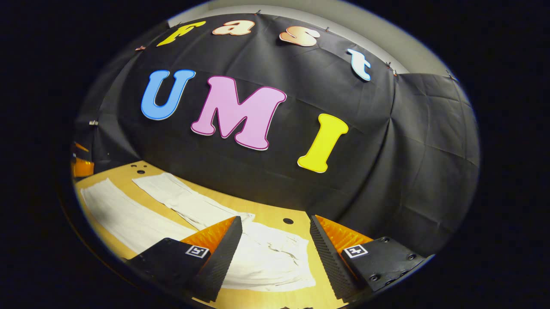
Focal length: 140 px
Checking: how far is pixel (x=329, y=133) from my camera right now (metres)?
~0.590 m.
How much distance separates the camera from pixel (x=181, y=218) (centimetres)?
~37.8 cm.
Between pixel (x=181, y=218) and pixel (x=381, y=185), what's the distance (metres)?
~1.004 m.
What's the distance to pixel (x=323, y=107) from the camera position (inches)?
~21.6 in.
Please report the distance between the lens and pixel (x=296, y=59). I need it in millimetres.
~460 mm.
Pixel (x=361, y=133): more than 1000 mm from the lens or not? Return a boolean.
False
